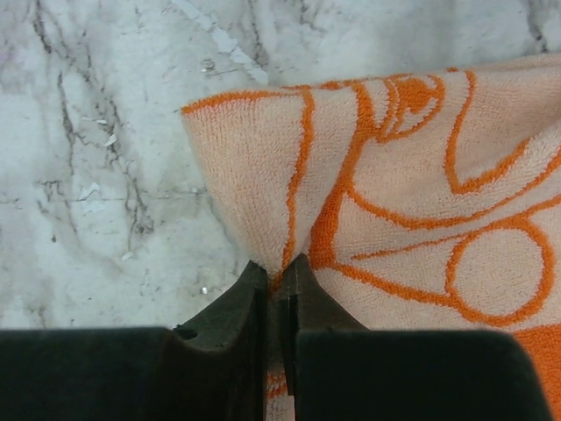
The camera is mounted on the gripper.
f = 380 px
Is the spot at (271, 32) nearer to the point the photo was taken from than the spot at (447, 155)?
(A) No (B) Yes
-> A
Distance of the spot at (378, 217) from the lens?
(A) 0.154 metres (B) 0.330 metres
-> A
How far away does the spot at (367, 263) sit from the point where this was shot?
(A) 0.334 metres (B) 0.157 metres
-> B
From this vantage point, how far off is the spot at (412, 189)?
(A) 0.093 metres (B) 0.153 metres
-> B
What distance is the spot at (401, 235) from the camera at?
(A) 0.225 metres (B) 0.156 metres
-> B
How far into the scene is the spot at (557, 71), counting from the camera?
(A) 0.023 metres (B) 0.043 metres (C) 0.151 metres (D) 0.080 metres
-> C
